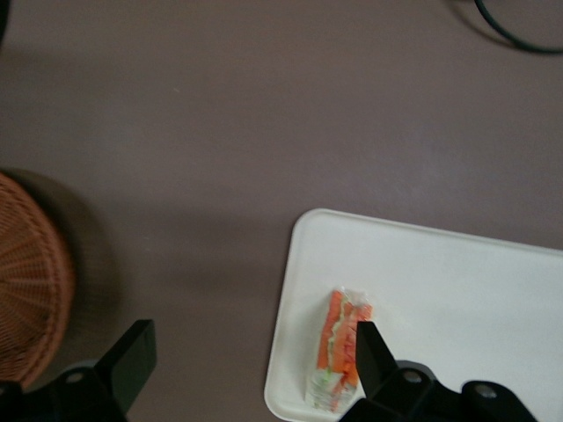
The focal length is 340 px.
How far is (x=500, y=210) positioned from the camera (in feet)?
1.308

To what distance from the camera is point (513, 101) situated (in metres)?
0.390

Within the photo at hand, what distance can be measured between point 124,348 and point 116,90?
0.380 m

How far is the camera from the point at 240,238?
16.39 inches

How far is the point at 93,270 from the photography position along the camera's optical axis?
427mm

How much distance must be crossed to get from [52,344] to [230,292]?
201 millimetres

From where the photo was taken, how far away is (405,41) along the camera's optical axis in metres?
0.391

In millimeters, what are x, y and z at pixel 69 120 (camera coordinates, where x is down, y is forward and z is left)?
(-116, 416, 264)

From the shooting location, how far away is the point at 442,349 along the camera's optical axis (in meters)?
0.412

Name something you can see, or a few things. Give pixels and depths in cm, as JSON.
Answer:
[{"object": "basket", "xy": [31, 281], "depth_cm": 41.3}]

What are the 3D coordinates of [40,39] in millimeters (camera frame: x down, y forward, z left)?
(-214, 411, 295)

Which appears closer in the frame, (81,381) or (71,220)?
(81,381)

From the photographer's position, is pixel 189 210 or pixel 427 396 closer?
pixel 427 396

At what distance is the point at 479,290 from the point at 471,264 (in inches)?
1.32

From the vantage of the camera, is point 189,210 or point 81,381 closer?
point 81,381

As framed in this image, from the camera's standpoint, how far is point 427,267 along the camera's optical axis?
1.330ft

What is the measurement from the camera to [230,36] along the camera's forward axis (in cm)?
40.0

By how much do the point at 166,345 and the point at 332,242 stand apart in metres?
0.247
